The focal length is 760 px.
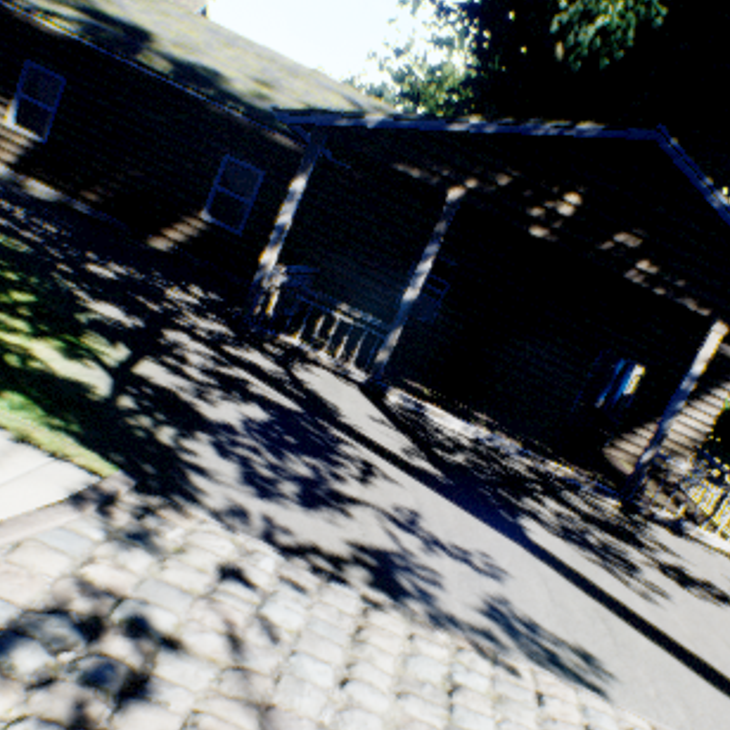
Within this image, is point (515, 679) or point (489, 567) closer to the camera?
point (515, 679)

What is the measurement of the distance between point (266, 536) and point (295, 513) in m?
0.72

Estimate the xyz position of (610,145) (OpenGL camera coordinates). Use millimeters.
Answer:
(4056, 3541, -12476)

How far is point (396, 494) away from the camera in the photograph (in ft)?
28.2

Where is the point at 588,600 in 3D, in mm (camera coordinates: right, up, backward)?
(2430, -2562, -7845)

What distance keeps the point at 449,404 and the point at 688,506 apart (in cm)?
579

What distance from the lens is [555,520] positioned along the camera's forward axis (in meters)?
10.4

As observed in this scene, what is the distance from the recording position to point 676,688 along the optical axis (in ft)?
21.6

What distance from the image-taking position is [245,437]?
27.2 ft

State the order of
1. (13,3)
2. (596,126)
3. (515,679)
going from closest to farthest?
(515,679) < (596,126) < (13,3)

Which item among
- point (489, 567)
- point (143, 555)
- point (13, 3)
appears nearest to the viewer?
point (143, 555)

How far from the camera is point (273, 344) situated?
1369cm

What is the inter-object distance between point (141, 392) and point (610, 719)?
5.62 metres

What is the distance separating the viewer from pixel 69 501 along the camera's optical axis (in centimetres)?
522

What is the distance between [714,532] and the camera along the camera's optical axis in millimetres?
13084

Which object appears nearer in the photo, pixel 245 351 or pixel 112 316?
pixel 112 316

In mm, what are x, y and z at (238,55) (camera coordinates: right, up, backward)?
(-3226, 7998, -20912)

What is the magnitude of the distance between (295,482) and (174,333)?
4.63 metres

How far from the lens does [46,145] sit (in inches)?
744

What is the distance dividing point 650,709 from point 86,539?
463 centimetres

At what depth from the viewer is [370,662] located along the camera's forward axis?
4873 millimetres

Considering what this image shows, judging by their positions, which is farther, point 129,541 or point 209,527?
point 209,527

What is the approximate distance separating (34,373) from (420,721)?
5111 mm
